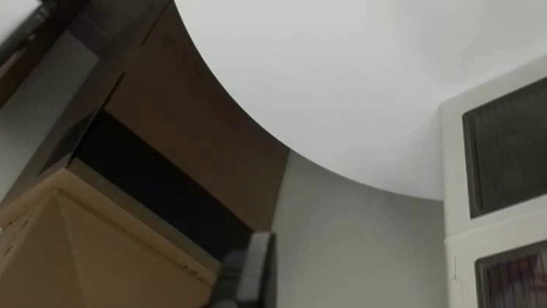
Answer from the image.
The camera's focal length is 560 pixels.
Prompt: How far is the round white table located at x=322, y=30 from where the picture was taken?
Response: 822 mm

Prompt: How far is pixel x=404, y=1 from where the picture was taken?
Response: 764 mm

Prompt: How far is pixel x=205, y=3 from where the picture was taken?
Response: 837 mm

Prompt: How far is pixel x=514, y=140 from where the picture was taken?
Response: 721 mm

